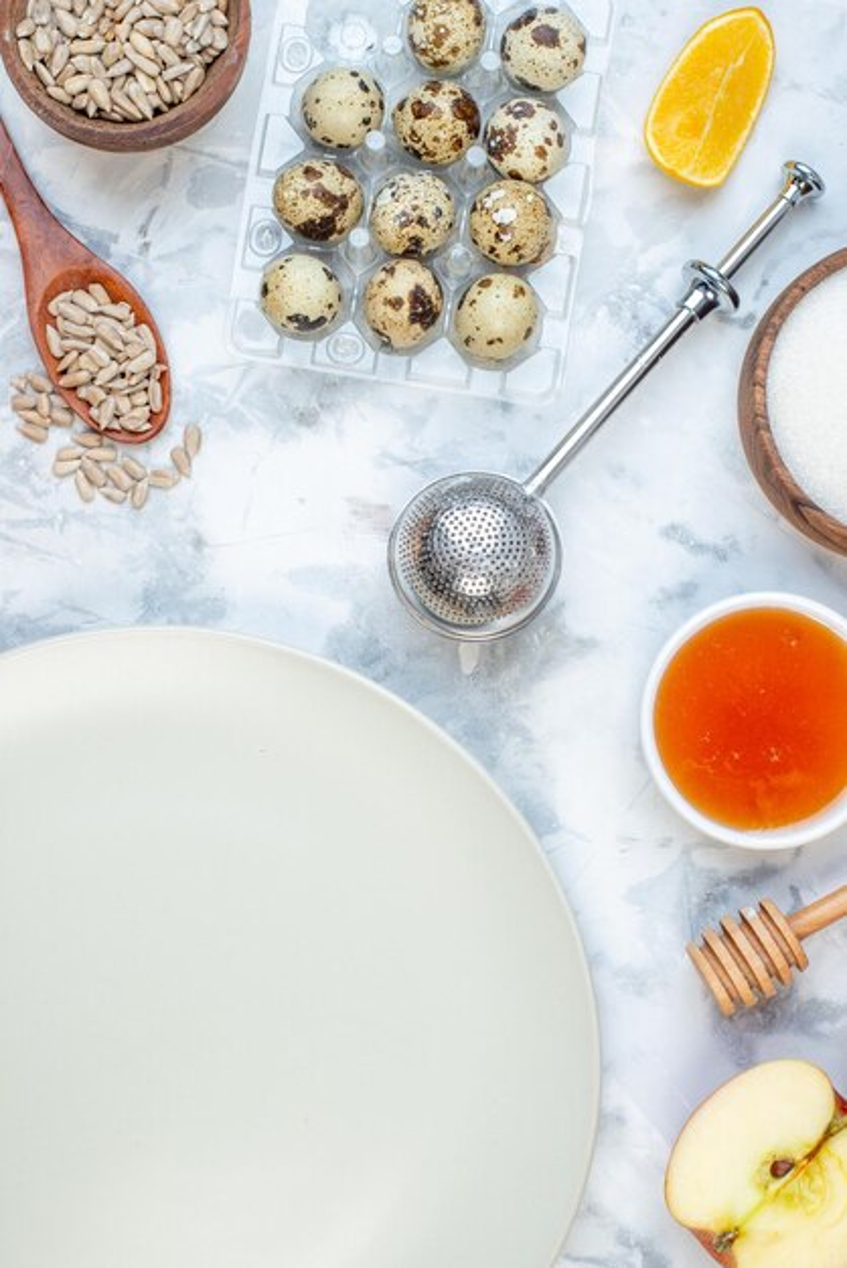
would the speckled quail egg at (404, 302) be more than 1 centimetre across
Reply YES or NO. YES
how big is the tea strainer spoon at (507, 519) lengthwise Probably 19.9 centimetres.
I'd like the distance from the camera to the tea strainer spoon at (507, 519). Somewhere near 85.1 centimetres.
